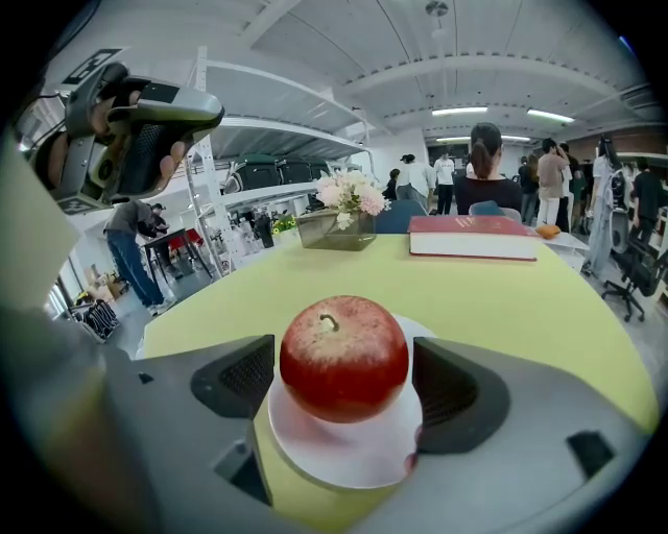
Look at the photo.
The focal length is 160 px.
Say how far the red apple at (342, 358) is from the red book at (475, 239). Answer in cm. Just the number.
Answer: 31.4
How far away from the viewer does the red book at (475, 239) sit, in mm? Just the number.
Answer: 233
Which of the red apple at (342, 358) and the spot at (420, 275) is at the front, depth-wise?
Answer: red apple at (342, 358)
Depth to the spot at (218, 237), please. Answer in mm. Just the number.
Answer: 2244
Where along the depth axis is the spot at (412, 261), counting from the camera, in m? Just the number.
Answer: 0.287
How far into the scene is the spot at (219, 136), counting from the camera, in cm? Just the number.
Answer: 63.1
